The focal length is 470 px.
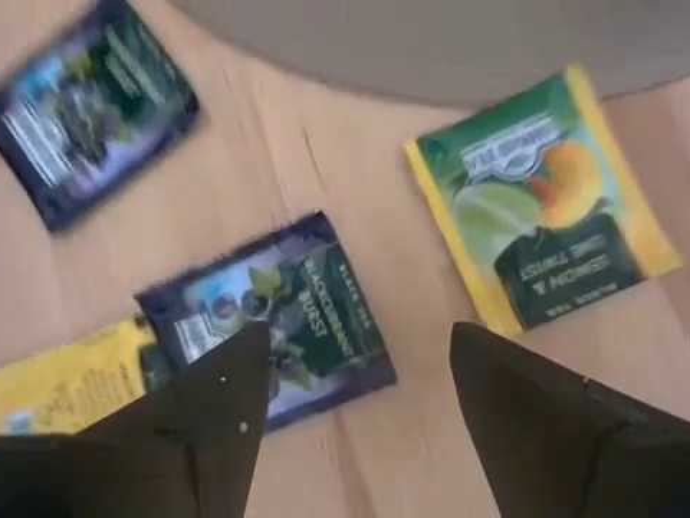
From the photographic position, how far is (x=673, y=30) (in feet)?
0.542

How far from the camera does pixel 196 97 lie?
17.2 cm

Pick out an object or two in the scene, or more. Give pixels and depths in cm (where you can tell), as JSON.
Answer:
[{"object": "dark navy packet", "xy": [276, 317]}, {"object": "green-yellow packet", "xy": [542, 194], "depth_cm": 16.1}]

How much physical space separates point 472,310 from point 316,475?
0.079 metres

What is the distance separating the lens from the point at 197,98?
0.565 feet

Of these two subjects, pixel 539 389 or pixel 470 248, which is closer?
pixel 539 389

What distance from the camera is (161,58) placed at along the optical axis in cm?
17.4

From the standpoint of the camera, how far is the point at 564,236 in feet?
0.526

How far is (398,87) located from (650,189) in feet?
0.305

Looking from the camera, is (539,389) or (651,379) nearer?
(539,389)

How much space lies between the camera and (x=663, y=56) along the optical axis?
165mm

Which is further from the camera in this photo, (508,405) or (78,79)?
(78,79)

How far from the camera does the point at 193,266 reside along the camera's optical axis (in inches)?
6.68

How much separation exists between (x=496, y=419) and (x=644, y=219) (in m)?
0.112

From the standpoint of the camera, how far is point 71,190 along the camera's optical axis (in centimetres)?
17.1

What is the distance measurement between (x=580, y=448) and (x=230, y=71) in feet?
0.538

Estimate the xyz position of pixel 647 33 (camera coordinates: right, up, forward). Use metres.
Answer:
(0.104, 0.078, 0.165)

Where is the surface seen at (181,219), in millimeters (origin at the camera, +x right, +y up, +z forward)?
(-61, 15, 171)
